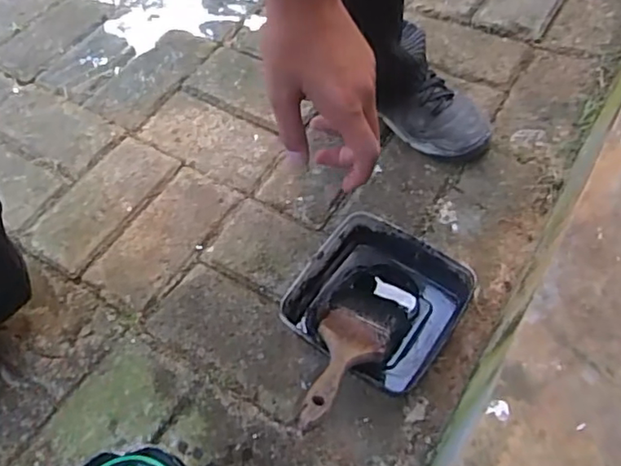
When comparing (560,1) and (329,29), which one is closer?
(329,29)

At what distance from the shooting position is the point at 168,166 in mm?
792

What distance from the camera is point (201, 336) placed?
25.52 inches

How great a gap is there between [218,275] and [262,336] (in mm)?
99

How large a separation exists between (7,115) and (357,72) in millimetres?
671

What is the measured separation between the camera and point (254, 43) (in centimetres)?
91.6

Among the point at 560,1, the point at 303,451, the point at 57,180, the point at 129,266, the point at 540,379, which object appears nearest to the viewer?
the point at 540,379

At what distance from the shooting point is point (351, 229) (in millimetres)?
657

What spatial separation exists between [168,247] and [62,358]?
17.3cm

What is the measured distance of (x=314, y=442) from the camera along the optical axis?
0.573 meters

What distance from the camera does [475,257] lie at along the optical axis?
2.194 ft

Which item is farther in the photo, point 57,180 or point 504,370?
point 57,180

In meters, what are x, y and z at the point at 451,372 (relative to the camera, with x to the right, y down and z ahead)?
(0.146, 0.145, 0.604)

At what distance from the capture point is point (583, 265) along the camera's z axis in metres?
0.473

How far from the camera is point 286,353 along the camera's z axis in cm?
62.8

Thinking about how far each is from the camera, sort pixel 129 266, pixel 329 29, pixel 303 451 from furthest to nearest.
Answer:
1. pixel 129 266
2. pixel 303 451
3. pixel 329 29

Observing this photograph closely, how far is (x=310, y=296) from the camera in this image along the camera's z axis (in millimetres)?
646

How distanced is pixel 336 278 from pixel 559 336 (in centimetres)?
27.9

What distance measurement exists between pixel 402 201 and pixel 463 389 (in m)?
0.238

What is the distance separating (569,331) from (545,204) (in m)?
0.282

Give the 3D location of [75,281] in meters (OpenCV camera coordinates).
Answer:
(-0.284, 0.059, 0.703)

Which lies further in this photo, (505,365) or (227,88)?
(227,88)

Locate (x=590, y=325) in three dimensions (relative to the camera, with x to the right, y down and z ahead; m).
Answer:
(0.219, 0.072, 0.454)
